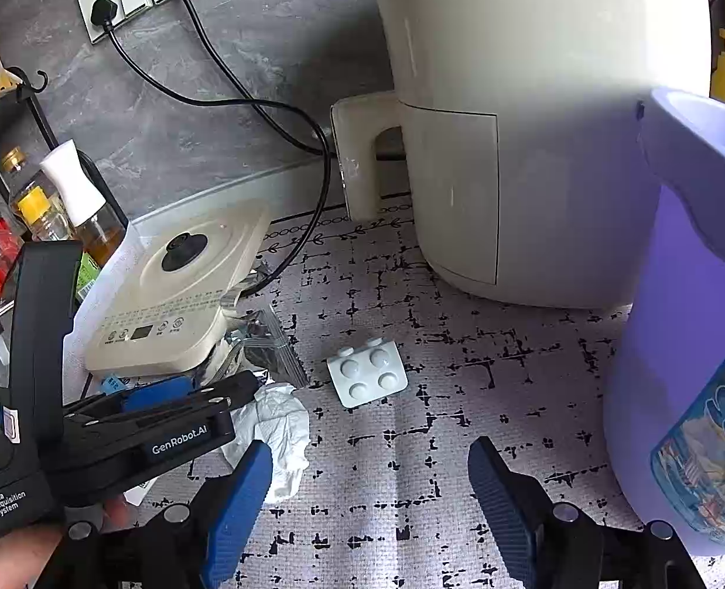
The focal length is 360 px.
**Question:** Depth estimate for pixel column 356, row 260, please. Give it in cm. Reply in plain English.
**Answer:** The image puts pixel column 356, row 260 at a depth of 31.2 cm.

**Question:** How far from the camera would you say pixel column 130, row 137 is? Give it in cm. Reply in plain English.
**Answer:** Relative to the camera, pixel column 130, row 137 sits at a depth of 34.2 cm.

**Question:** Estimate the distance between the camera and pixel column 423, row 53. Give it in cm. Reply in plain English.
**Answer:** The distance from the camera to pixel column 423, row 53 is 14.9 cm.

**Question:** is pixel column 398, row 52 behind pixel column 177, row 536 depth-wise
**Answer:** Yes.

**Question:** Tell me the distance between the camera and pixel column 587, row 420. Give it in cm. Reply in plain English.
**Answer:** Pixel column 587, row 420 appears at a camera distance of 16.6 cm.

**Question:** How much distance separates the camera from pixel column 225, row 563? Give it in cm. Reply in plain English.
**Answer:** The depth at pixel column 225, row 563 is 6.1 cm.

